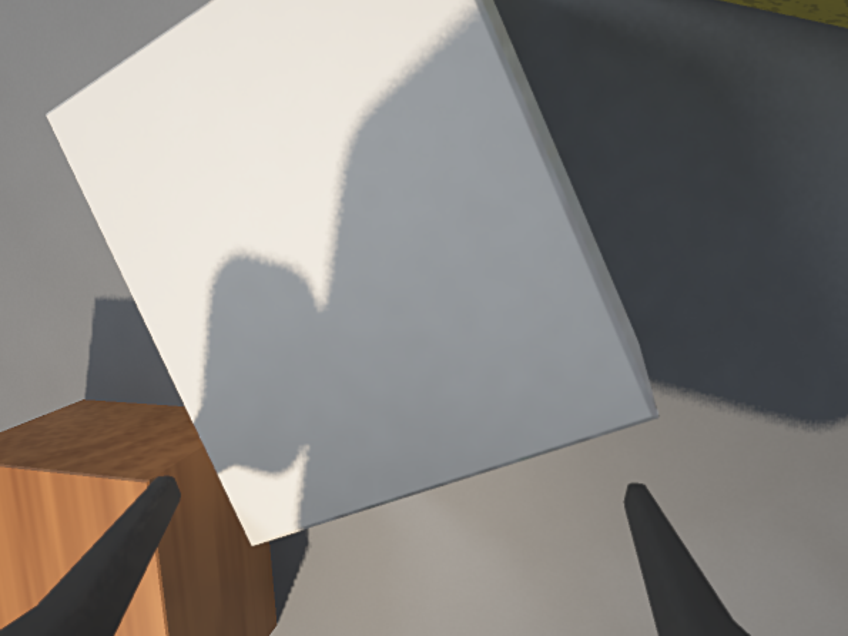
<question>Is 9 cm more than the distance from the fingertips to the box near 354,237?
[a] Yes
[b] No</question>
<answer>a</answer>
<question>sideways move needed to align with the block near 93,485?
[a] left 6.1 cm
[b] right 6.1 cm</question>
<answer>a</answer>
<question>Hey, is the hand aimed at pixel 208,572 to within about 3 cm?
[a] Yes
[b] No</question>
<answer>b</answer>
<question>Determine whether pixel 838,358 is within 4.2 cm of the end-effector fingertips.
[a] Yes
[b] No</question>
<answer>b</answer>
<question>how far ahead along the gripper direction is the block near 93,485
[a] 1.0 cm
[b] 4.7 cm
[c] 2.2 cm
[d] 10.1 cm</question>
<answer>a</answer>
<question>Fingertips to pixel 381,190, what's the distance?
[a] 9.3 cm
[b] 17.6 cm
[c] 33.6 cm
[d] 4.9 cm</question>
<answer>d</answer>
